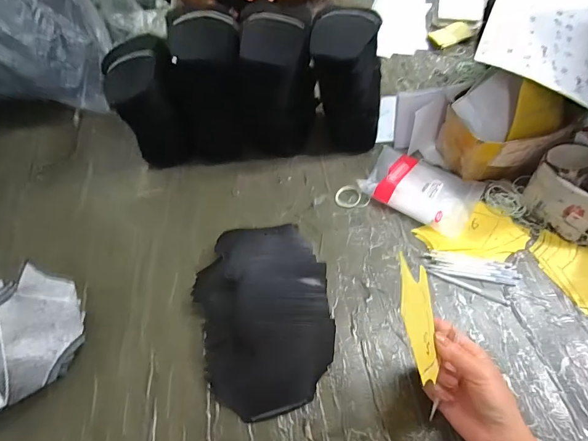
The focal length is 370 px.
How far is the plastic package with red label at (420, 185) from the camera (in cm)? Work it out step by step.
Endpoints: (373, 167), (470, 213)
Actual span ~ 16.8 cm
Apparent span = sqrt((470 - 373)**2 + (213 - 167)**2) = 107 px
Distance = focal length * actual span / apparent span = 370 * 16.8 / 107 = 58.1 cm
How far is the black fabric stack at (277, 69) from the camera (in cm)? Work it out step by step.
Endpoints: (273, 3), (280, 156)
Actual span ~ 24.7 cm
Apparent span = sqrt((280 - 273)**2 + (156 - 3)**2) = 153 px
Distance = focal length * actual span / apparent span = 370 * 24.7 / 153 = 59.7 cm
